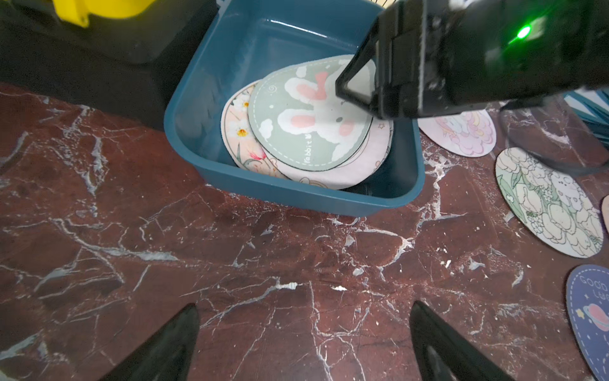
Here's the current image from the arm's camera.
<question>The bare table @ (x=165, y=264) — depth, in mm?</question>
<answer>197 mm</answer>
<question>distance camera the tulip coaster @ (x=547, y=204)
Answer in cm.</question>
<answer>33.4 cm</answer>
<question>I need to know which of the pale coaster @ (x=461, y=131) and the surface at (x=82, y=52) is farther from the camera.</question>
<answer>The pale coaster @ (x=461, y=131)</answer>
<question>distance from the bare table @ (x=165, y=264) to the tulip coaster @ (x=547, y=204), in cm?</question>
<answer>53.1 cm</answer>
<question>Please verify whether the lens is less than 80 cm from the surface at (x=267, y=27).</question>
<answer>Yes</answer>
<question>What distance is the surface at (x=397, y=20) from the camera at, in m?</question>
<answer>0.134 m</answer>
